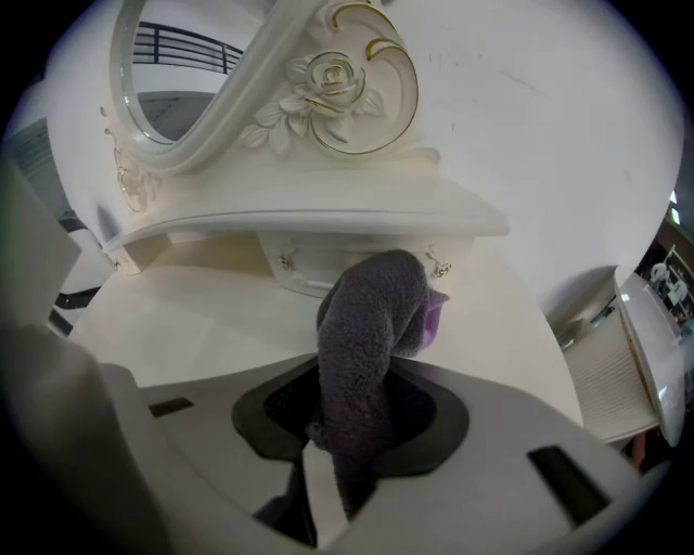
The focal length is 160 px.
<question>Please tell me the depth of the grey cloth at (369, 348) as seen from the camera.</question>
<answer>7.0 centimetres</answer>
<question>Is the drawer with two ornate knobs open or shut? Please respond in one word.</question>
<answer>Shut</answer>
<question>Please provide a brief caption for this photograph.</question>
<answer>Gripper holding cloth at an ornate dressing table</answer>
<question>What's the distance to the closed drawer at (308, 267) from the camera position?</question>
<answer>12.6 centimetres</answer>
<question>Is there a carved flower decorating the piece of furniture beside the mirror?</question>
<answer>Yes, a carved flower is present.</answer>
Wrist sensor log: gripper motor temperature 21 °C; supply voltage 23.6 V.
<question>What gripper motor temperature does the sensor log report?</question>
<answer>The reported gripper motor temperature is 21 °C.</answer>
